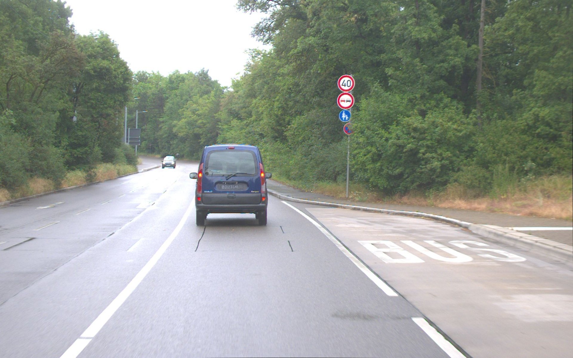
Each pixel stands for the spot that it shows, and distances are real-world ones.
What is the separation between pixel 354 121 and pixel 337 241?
19261mm

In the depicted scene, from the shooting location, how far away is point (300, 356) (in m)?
7.96

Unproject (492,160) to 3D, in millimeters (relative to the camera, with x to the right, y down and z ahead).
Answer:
(6299, -462, 30951)

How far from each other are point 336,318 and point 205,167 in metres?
12.5

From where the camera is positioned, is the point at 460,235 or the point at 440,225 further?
the point at 440,225

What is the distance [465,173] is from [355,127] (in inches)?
246

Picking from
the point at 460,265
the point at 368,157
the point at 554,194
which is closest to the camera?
the point at 460,265

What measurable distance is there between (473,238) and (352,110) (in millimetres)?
16660

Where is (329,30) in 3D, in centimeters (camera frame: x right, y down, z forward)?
(189, -601, 4267)

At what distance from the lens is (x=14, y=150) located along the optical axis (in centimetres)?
3389

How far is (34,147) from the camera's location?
36.6m

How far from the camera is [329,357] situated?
791 cm

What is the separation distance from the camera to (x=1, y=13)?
236 ft

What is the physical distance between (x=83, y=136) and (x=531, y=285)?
4561 centimetres

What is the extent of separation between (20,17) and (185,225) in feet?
188

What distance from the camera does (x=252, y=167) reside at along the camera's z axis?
22038mm

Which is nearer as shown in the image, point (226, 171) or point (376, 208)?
point (226, 171)

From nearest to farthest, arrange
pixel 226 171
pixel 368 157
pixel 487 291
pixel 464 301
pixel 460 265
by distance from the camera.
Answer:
pixel 464 301 → pixel 487 291 → pixel 460 265 → pixel 226 171 → pixel 368 157

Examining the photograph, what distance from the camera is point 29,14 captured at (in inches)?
2938

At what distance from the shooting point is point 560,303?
10.8 meters

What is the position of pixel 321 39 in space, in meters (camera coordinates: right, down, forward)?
(1.32, -4.89, 36.95)

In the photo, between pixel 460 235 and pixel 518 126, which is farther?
pixel 518 126

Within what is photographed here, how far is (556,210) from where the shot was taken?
2563cm
